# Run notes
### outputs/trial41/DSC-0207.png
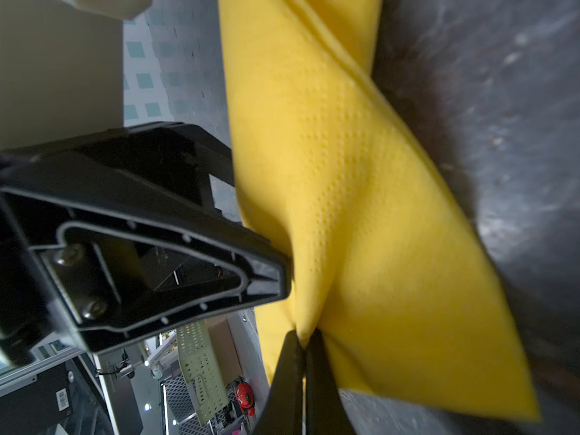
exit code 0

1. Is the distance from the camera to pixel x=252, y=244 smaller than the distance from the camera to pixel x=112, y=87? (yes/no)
yes
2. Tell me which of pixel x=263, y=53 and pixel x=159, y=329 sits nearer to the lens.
pixel x=263, y=53
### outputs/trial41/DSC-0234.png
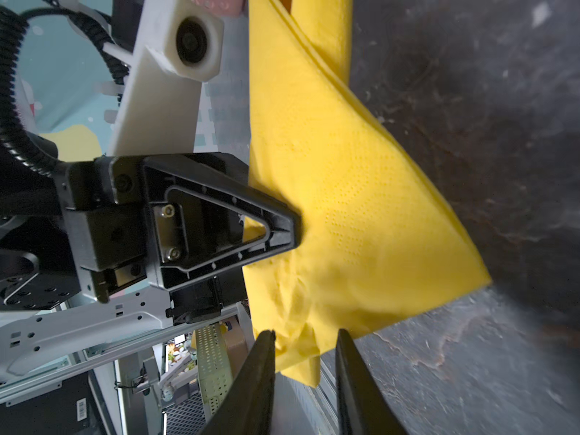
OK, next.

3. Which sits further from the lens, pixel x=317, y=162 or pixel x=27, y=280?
pixel x=27, y=280
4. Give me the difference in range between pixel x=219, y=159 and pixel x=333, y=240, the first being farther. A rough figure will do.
0.06 metres
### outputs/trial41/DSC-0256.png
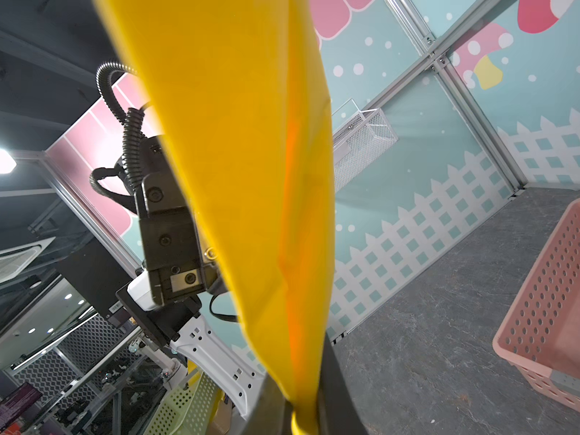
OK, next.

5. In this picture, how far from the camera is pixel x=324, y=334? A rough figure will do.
0.08 metres
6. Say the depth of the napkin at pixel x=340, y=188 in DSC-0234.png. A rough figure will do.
0.09 metres
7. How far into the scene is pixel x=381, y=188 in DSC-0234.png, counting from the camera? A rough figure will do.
0.08 metres
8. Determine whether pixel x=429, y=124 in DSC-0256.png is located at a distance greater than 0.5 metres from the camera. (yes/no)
yes
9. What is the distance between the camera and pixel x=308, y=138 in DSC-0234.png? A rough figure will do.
0.09 metres
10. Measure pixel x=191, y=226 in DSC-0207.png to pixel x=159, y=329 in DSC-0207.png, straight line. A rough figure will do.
0.04 metres
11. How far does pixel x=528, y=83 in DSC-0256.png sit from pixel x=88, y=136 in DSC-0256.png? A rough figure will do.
1.12 metres
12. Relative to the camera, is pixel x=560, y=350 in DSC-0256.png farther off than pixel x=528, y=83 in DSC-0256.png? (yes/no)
no
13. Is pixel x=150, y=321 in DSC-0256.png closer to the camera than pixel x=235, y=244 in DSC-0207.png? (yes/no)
no
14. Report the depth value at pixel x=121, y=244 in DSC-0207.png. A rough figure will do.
0.09 metres
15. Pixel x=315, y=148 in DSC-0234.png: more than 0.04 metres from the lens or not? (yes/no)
yes
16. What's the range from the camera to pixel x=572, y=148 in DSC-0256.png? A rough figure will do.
0.48 metres
